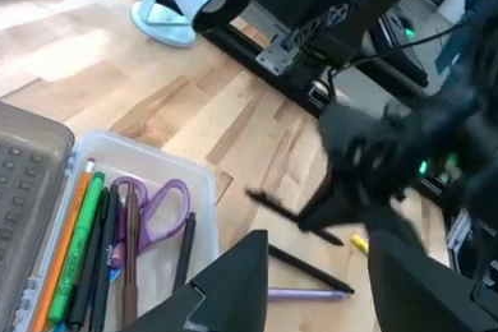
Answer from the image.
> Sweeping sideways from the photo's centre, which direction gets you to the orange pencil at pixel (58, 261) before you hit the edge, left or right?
Left
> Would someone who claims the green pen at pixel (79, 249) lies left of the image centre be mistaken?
No
